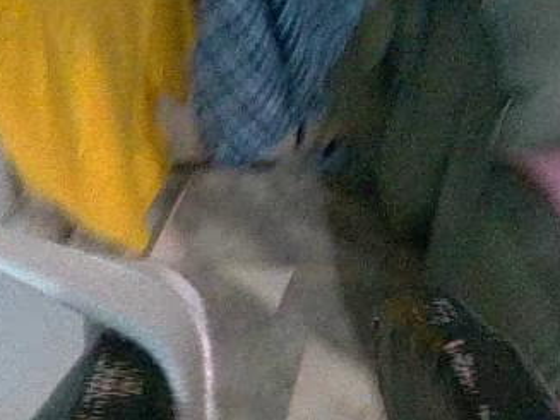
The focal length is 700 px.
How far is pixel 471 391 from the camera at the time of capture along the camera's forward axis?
0.229 feet

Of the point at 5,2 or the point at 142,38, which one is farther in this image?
the point at 142,38

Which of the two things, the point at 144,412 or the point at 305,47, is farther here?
the point at 305,47

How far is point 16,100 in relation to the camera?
0.73 meters

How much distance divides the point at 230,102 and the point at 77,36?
8.26 inches

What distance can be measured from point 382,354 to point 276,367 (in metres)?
0.88

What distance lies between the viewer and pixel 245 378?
3.069 feet

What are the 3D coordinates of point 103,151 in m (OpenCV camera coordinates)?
(-0.216, -0.070, 0.842)

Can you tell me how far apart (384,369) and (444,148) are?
846mm

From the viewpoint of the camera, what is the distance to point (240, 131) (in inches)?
26.93

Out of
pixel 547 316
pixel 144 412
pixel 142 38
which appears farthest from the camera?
pixel 142 38

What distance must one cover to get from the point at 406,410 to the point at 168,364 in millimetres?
31

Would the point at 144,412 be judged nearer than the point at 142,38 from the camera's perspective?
Yes

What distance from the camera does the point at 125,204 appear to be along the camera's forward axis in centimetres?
89.5

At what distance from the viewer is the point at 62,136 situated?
79.6 cm

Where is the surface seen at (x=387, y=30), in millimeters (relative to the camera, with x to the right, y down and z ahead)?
(156, -261, 1060)

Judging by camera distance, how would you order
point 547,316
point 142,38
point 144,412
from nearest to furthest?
point 144,412
point 547,316
point 142,38

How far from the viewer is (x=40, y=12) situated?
70.2cm

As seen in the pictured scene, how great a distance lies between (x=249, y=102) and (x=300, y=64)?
0.315 ft

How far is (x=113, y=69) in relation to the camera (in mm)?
817

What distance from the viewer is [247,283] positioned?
106.2 centimetres

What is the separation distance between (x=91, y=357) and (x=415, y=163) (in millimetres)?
943

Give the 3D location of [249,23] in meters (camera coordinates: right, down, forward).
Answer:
(-0.029, -0.164, 0.634)
